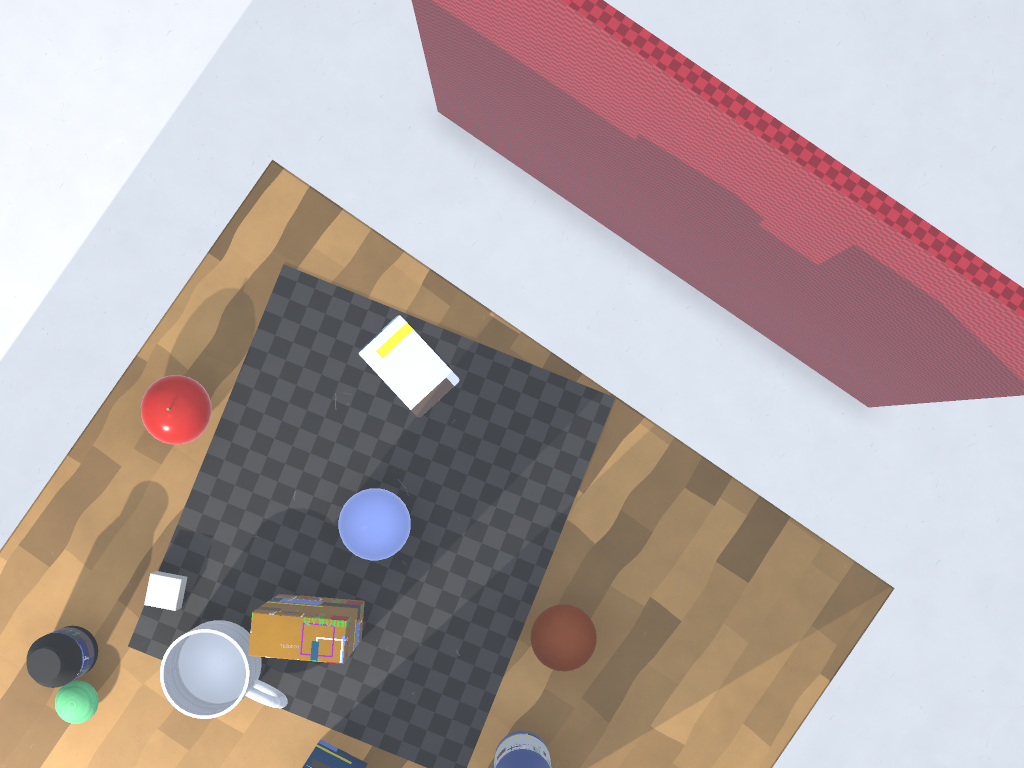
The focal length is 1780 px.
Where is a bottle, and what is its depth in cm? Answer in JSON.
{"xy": [62, 656], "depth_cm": 159.5}
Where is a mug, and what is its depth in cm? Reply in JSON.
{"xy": [214, 672], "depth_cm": 168.0}
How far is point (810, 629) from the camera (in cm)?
168.6
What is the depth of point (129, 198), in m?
2.524
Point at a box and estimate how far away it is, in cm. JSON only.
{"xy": [306, 628], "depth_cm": 151.0}
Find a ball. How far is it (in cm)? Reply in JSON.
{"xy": [374, 524], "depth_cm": 162.1}
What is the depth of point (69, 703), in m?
1.645
